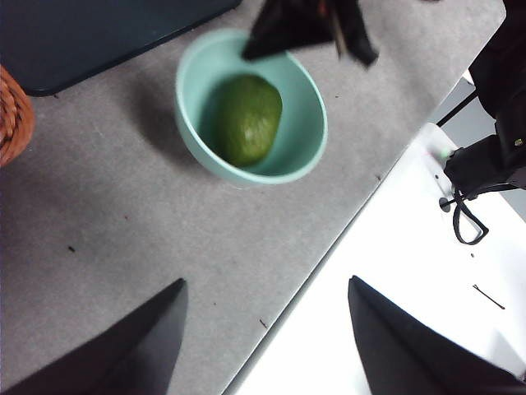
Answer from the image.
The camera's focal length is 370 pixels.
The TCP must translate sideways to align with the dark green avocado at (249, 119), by 17mm left.
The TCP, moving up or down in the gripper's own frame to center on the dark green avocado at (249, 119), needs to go 26mm up.
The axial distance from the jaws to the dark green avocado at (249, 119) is 193mm.
